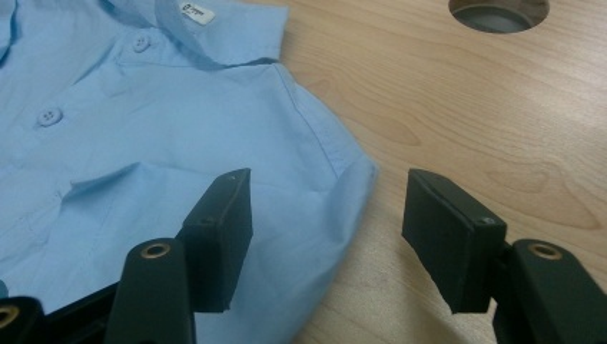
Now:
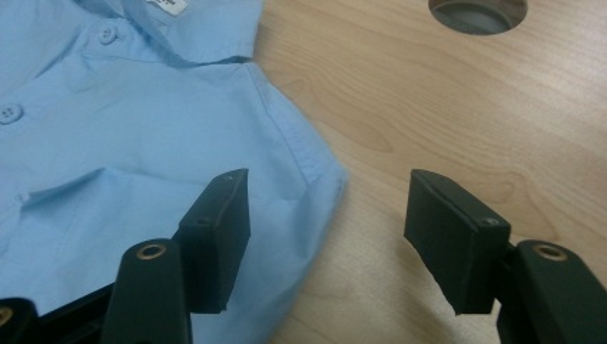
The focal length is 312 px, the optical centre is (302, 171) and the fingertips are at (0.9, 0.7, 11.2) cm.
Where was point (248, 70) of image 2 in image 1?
[276, 70]
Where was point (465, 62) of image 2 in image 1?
[489, 59]
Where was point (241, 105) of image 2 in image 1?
[269, 103]
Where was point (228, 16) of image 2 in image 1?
[255, 23]
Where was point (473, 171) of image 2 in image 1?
[504, 161]
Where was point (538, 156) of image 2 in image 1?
[572, 146]
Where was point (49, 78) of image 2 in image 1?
[86, 84]
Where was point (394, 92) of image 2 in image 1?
[419, 89]
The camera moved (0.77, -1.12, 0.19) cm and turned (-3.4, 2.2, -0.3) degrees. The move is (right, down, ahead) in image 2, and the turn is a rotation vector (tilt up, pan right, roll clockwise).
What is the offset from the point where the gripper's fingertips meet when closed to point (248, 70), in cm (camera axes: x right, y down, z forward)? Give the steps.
Same point in image 1: (276, 70)
Lens distortion: small
Without the rotation = (276, 70) rotated by (3.4, -2.2, 0.3) degrees = (264, 48)
Shift in y = 48 - 70 = -22 px
Pixels from centre = 48 - 171 = -123 px
Depth = (focal length * move down - pixels from centre * move ahead) / shift = (312 * (-1.12) - (-123) * 0.19) / (-22) = (-349.44 - (-23.37)) / (-22) = -326.07 / (-22) = 14.8 cm
Right of the camera = (x - centre x) * depth / focal length = (248 - 302) * 14.8 / 312 = -2.6 cm
Down from the camera = (y - centre y) * depth / focal length = (70 - 171) * 14.8 / 312 = -4.8 cm
From the fingertips = (right, down, depth) - fingertips = (-2.6, -4.8, 14.8) - (0.9, 0.7, 11.2) = (-3.5, -5.5, 3.6) cm
Is that point where the fingertips would close? no
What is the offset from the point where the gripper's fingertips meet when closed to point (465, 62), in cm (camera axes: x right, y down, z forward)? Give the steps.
Same point in image 1: (489, 59)
Lens distortion: small
Without the rotation = (489, 59) rotated by (3.4, -2.2, 0.3) degrees = (478, 41)
Shift in y = 41 - 62 = -21 px
Pixels from centre = 41 - 171 = -130 px
Depth = (focal length * move down - pixels from centre * move ahead) / shift = (312 * (-1.12) - (-130) * 0.19) / (-21) = (-349.44 - (-24.7)) / (-21) = -324.74 / (-21) = 15.5 cm
Right of the camera = (x - centre x) * depth / focal length = (465 - 302) * 15.5 / 312 = 8.1 cm
Down from the camera = (y - centre y) * depth / focal length = (62 - 171) * 15.5 / 312 = -5.4 cm
From the fingertips = (right, down, depth) - fingertips = (8.1, -5.4, 15.5) - (0.9, 0.7, 11.2) = (7.2, -6.1, 4.3) cm
Is that point where the fingertips would close? no
